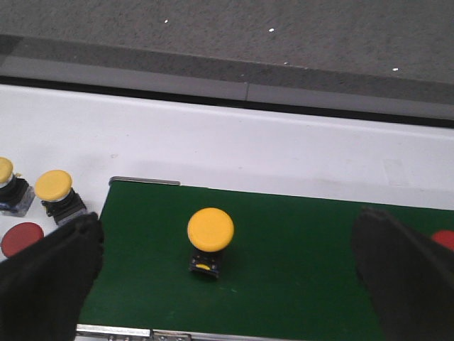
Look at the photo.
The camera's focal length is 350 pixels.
Prompt: Which is horizontally closer to the image's left edge, the yellow button at (210, 226) or the round yellow-orange plastic button cap at (5, 163)?
A. the yellow button B. the round yellow-orange plastic button cap
Response: B

Prompt: If a gradient fades the image to black at its bottom edge, which of the red button at (24, 234) or the round yellow-orange plastic button cap at (5, 163) would be dimmed more?
A. the round yellow-orange plastic button cap B. the red button
Response: B

Prompt: Nudge the yellow button at (210, 226) a little leftward in the picture: are the red button at (24, 234) and the yellow button at (210, 226) then further apart or closer together?
A. closer together B. further apart
Response: A

Prompt: Which way must the camera pan, right or left, for the red button at (24, 234) to arrive at the middle of the frame?
A. left B. right
Response: A

